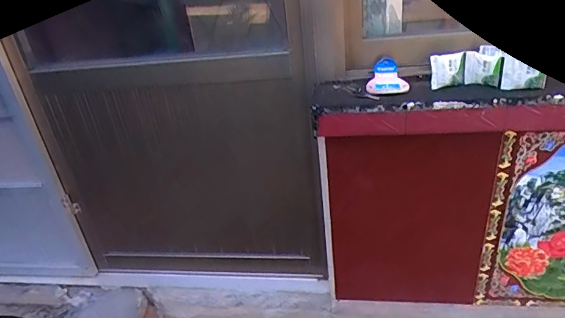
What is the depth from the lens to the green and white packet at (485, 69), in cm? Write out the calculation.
Edges: (464, 68), (500, 68)
Real size across the view ≈ 7.4 cm
Apparent size = 500 - 464 = 36 px
Focal length ≈ 410 px
Depth = focal length × real size / apparent size = 410 × 7.4 / 36 = 84.3 cm
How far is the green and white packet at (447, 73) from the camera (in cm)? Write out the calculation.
Edges: (447, 53), (447, 86)
Real size across the view ≈ 6.8 cm
Apparent size = 86 - 53 = 33 px
Depth = focal length × real size / apparent size = 410 × 6.8 / 33 = 84.5 cm
